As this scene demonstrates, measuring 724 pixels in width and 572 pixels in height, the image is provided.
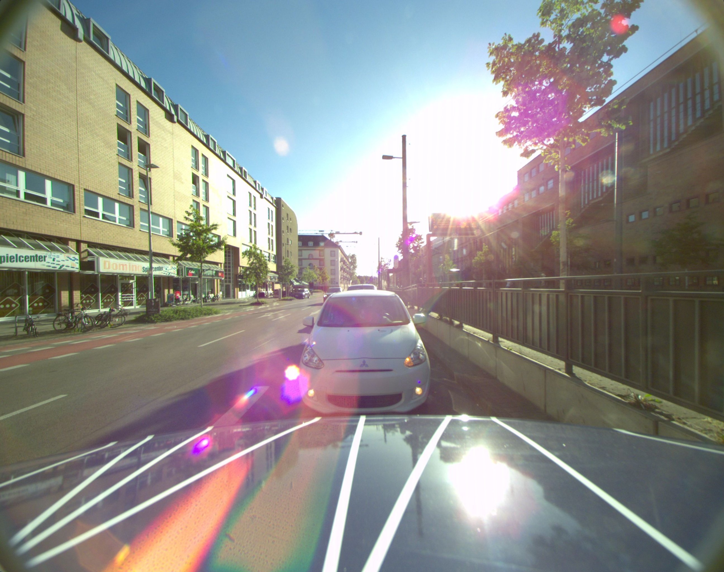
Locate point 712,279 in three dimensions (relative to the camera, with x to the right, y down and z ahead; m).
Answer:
(27.77, -0.72, 20.21)

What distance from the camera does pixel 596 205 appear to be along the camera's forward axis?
3196 centimetres

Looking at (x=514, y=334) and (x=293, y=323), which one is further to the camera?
(x=293, y=323)

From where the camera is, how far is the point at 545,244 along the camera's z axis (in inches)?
1614

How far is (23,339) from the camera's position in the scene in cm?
987

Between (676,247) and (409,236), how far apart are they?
20233mm

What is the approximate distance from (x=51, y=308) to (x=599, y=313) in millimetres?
24021

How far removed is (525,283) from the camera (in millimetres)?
43289

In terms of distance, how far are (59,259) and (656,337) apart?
74.2ft

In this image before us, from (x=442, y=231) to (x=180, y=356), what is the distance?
337 inches

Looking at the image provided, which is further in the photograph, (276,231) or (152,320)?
(276,231)

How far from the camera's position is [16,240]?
13.0 m

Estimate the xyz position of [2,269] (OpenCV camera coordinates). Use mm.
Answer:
(-16914, -913, 11922)

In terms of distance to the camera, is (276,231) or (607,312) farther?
(276,231)

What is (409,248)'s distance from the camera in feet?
57.0

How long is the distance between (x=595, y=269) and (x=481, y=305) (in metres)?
34.7

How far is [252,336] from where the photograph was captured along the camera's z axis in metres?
9.16

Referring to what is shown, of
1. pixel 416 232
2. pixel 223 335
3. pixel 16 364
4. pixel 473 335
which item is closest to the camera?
pixel 473 335

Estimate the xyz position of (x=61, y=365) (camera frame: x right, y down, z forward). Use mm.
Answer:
(-7490, 1898, 6295)

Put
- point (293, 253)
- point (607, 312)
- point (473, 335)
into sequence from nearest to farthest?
1. point (607, 312)
2. point (473, 335)
3. point (293, 253)

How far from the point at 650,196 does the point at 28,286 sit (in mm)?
47099

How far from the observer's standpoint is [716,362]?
56.9 inches

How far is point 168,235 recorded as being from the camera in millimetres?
23084
